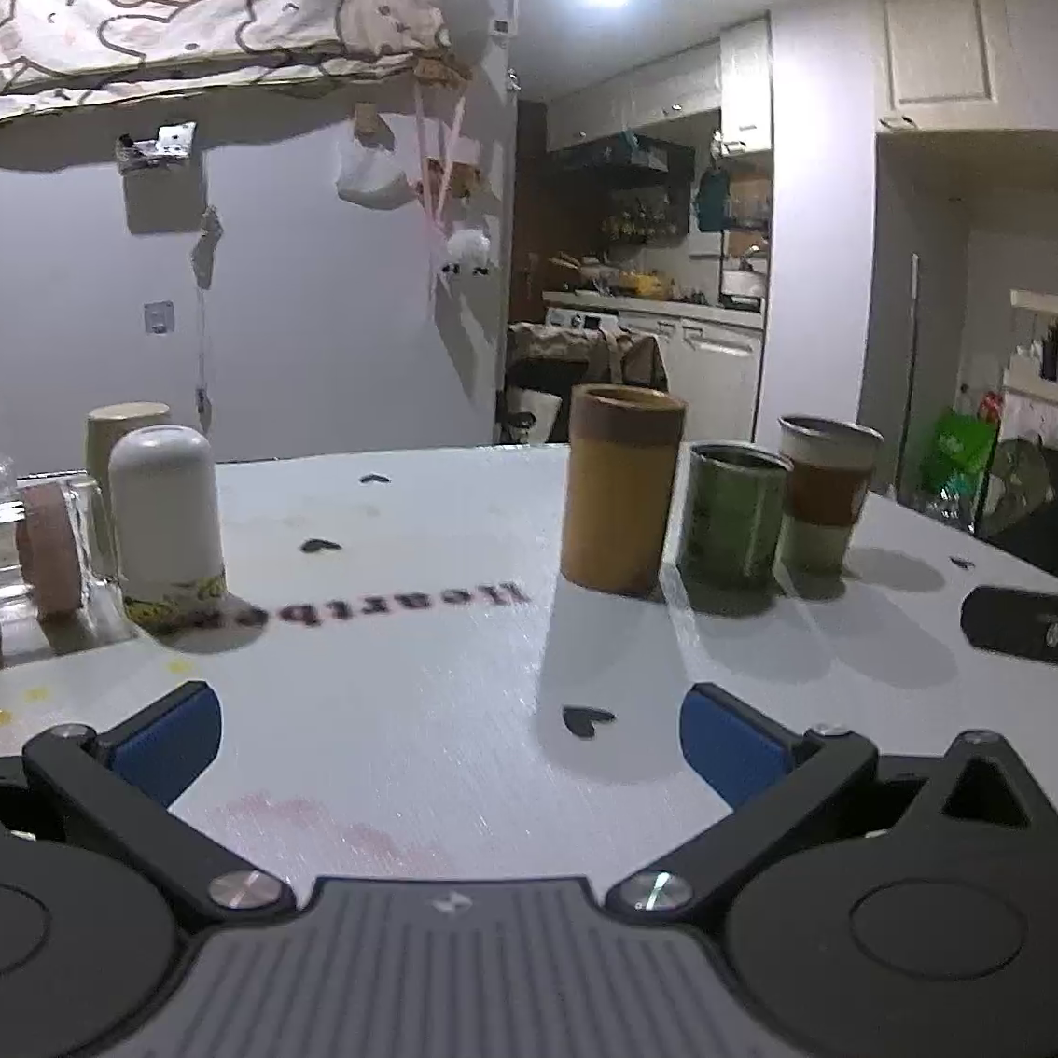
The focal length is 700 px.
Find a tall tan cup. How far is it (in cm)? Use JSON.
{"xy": [625, 432], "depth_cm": 39.3}
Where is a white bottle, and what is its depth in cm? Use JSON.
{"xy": [163, 491], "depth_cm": 34.8}
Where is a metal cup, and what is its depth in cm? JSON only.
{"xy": [739, 482], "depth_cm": 41.8}
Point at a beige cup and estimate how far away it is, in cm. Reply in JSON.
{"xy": [832, 453], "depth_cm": 43.4}
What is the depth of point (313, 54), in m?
1.03
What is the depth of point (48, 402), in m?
1.12
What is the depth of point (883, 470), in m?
1.73
